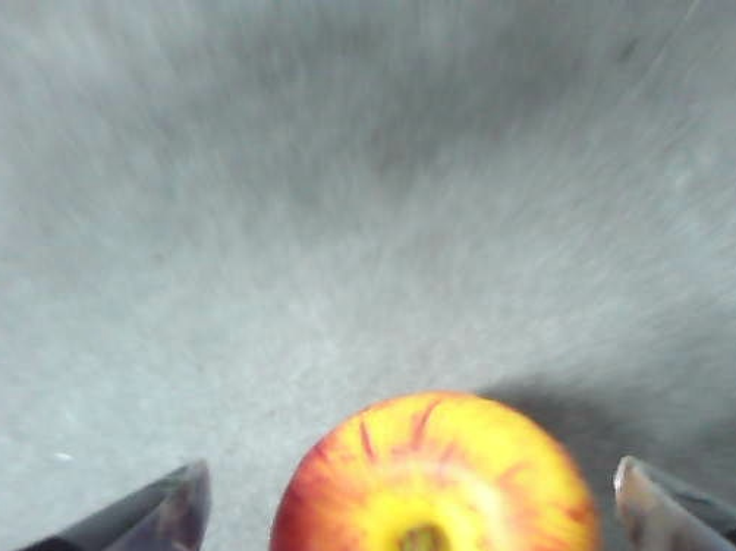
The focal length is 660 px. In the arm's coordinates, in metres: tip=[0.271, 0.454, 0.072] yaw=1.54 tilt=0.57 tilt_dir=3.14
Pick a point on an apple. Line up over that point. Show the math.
Apple: pixel (433, 541)
Where the gripper would land: (417, 477)
Error right in the image: about 0.003 m
Error up in the image: about -0.012 m
Image right, in the arm's axes = (cos(yaw), sin(yaw)) = (cos(1.54), sin(1.54)) = (0.031, 1.000)
Image up, in the arm's axes = (-sin(yaw), cos(yaw)) = (-1.000, 0.031)
Move = error right * image right + error up * image up = 0.003 * (0.031, 1.000) + (-0.012) * (-1.000, 0.031) = (0.012, 0.003) m
Target = tip + move = (0.271, 0.454) + (0.012, 0.003) = (0.283, 0.457) m
Length of the move = sqrt(0.012^2 + 0.003^2) = 0.012 m
Lined up to begin with (within 0.02 m)? 0.012 < 0.02, so yes
